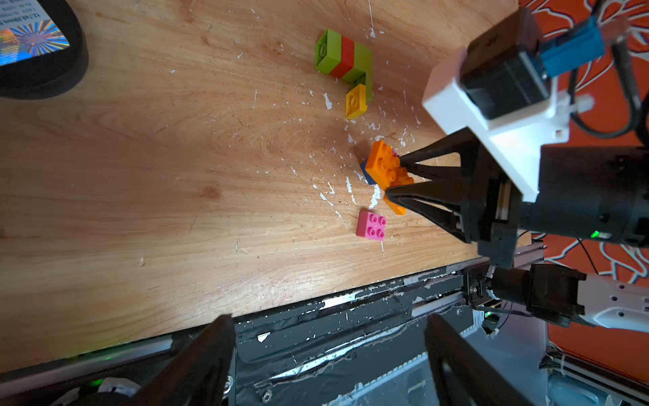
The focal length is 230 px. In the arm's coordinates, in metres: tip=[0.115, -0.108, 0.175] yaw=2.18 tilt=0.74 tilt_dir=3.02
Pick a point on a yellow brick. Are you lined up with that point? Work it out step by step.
Yellow brick: pixel (355, 102)
Where the gripper would land if it went straight down: (245, 258)
Offset right in the picture: about 0.131 m
Offset up in the picture: about 0.177 m
Picture right, in the arm's axes = (cos(yaw), sin(yaw)) = (cos(2.18), sin(2.18)) = (-0.572, 0.820)
Picture up, in the arm's axes = (-sin(yaw), cos(yaw)) = (-0.820, -0.572)
Move = offset right * picture right + offset up * picture up = 0.131 * (-0.572, 0.820) + 0.177 * (-0.820, -0.572) = (-0.220, 0.006) m
Target = tip + move = (0.115, -0.108) + (-0.220, 0.006) = (-0.105, -0.102) m
Distance to move = sqrt((-0.220)^2 + 0.006^2) = 0.220 m
Lined up (within 0.02 m)? 0.220 >= 0.02, so no
